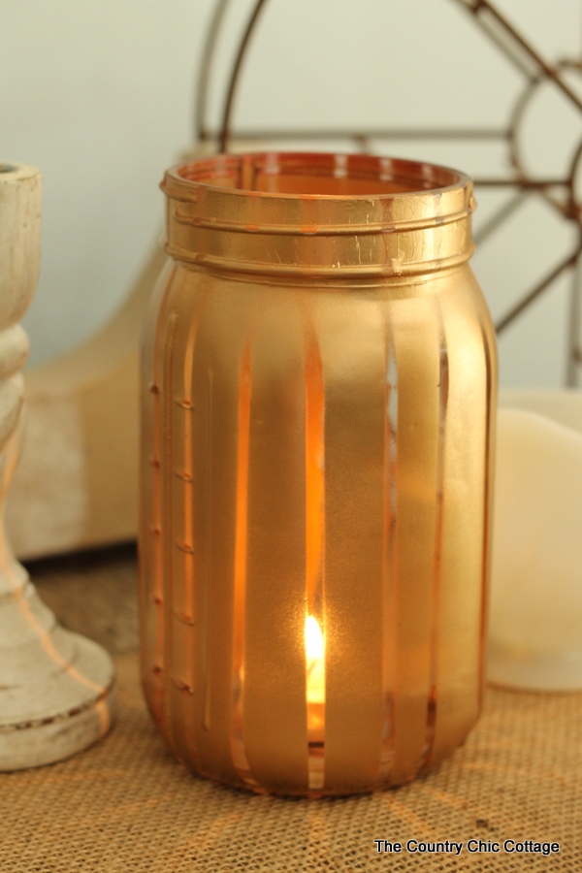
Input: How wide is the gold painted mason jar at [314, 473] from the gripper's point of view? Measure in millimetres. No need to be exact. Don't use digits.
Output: Ninety-five millimetres
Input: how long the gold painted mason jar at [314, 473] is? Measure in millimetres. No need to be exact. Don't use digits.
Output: One hundred seventy-six millimetres
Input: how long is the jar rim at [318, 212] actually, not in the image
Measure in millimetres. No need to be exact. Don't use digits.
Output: Eighty-two millimetres
